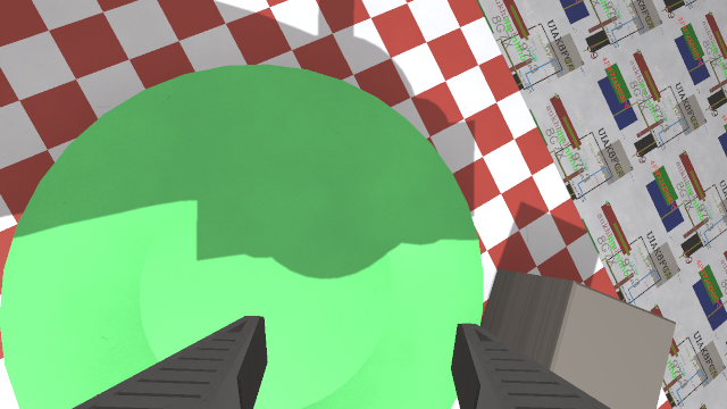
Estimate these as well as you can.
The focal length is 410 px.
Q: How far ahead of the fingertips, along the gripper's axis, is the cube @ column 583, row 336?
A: 34 millimetres
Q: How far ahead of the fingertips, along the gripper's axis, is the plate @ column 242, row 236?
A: 62 millimetres
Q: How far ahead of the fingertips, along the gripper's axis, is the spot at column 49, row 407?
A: 11 millimetres
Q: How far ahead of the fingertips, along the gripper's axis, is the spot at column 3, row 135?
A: 61 millimetres
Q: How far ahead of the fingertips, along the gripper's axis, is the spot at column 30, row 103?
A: 69 millimetres
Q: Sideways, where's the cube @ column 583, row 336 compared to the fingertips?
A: 83 millimetres right
